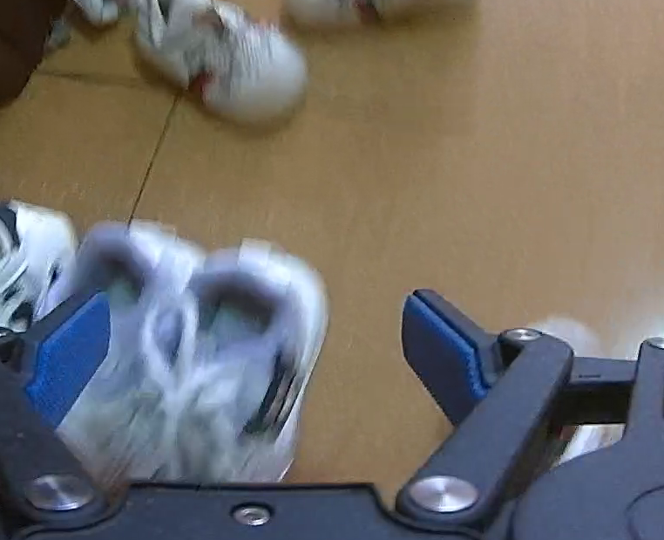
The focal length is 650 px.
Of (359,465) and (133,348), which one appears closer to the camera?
(133,348)

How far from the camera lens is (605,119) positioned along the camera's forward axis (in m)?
0.353

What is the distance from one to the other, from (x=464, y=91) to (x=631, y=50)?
0.380 feet

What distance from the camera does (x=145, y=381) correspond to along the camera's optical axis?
0.258m

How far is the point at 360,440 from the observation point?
12.82 inches

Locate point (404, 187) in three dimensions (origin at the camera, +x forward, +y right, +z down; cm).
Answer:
(36.3, 4.1, -4.6)

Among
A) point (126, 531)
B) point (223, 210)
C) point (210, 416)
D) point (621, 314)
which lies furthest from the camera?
point (223, 210)

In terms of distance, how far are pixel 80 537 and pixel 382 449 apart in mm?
280

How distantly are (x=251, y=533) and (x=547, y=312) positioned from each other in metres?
0.295

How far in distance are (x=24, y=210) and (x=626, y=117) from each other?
36.8 cm

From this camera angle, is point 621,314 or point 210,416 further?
point 621,314

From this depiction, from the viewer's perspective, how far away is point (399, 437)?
32.3 centimetres

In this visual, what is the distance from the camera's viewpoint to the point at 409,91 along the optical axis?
0.382m

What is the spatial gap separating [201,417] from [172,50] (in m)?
0.233

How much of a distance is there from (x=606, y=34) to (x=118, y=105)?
13.14 inches

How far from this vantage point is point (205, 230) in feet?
1.238

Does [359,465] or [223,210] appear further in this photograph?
[223,210]

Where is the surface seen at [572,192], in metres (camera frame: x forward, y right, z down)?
(0.344, 0.135, -0.039)

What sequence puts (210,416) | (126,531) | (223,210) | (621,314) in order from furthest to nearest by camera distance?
(223,210), (621,314), (210,416), (126,531)

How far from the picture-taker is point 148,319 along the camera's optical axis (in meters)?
0.276

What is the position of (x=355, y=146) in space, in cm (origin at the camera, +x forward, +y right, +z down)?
(37.7, 1.5, -7.2)

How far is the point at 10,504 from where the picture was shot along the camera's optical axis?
57 millimetres

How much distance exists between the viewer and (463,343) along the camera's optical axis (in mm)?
100
